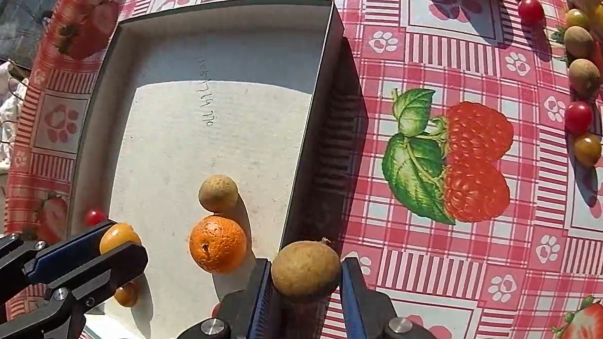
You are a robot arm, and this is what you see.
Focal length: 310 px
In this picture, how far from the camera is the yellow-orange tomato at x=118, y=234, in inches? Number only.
5.3
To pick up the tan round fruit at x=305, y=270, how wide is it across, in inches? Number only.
1.0
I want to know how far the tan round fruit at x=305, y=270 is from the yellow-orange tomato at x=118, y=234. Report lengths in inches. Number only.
3.8
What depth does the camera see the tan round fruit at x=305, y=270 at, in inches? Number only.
4.3
